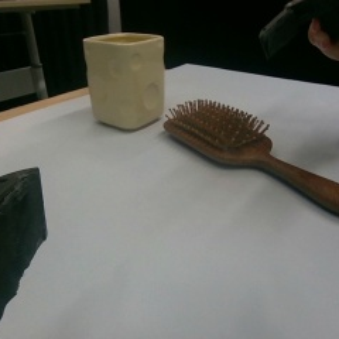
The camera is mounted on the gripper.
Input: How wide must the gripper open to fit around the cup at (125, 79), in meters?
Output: 0.099 m
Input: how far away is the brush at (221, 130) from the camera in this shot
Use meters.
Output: 0.345 m
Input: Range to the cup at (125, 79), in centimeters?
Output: 36.6 cm
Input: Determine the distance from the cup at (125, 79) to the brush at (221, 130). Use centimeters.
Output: 12.9 cm
